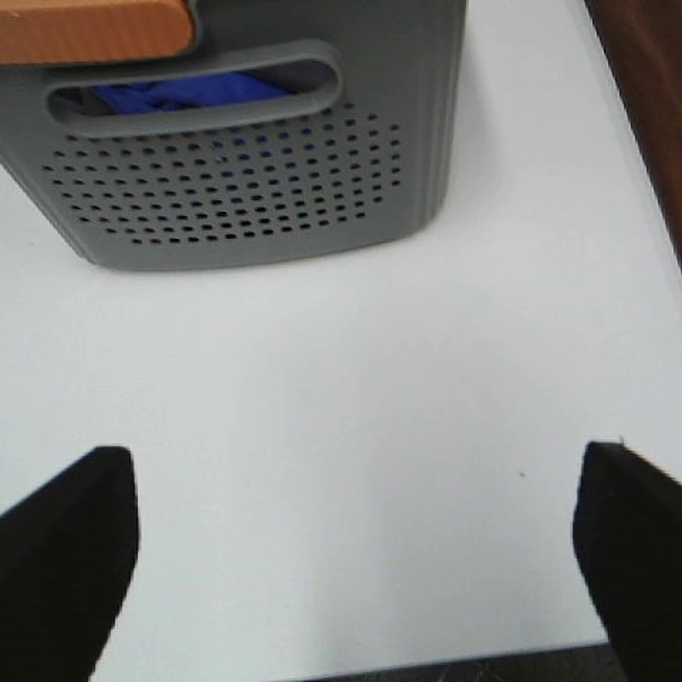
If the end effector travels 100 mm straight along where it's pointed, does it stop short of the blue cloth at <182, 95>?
Yep.
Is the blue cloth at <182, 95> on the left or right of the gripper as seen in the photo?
Left.
